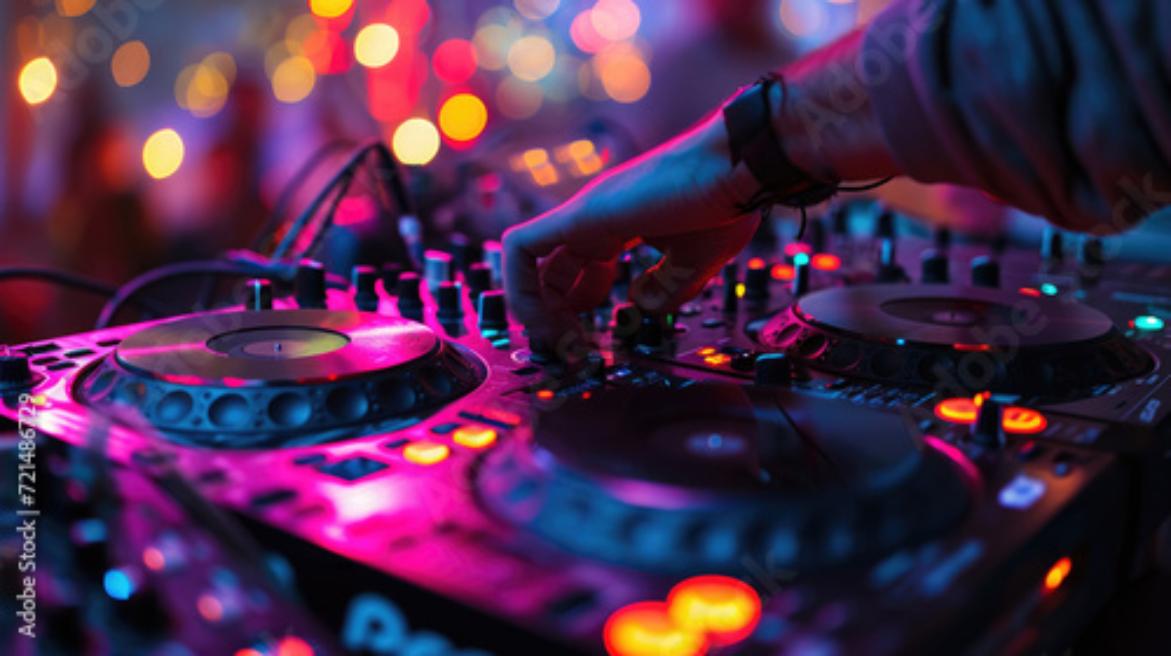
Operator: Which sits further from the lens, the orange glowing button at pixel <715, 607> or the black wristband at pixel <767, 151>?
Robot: the black wristband
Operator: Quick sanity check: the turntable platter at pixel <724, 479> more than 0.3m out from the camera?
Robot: yes
